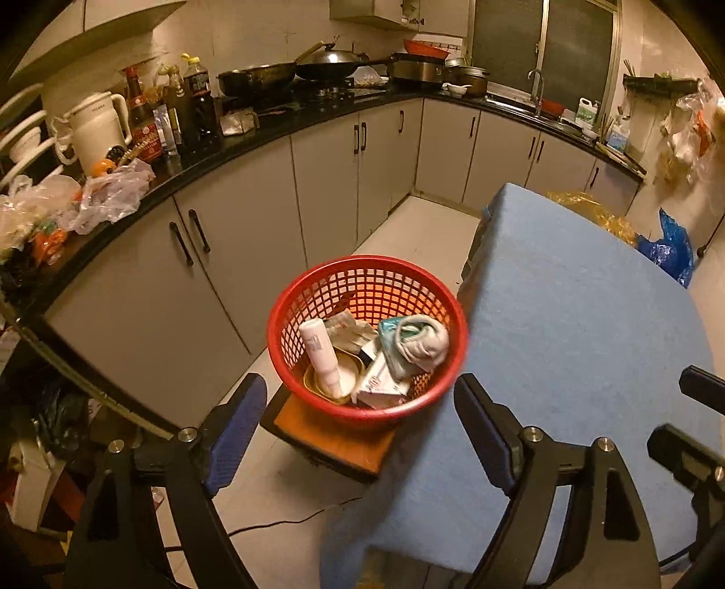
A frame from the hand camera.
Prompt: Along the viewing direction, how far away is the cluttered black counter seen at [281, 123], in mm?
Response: 647 mm

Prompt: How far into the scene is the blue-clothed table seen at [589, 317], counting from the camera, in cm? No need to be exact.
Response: 30 cm

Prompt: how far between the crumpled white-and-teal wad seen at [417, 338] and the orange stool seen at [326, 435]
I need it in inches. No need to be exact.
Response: 8 in

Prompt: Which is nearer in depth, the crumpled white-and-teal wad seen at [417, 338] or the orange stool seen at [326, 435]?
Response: the crumpled white-and-teal wad

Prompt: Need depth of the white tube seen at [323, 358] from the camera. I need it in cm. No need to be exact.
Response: 31 cm

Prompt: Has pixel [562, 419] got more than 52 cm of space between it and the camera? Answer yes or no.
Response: no

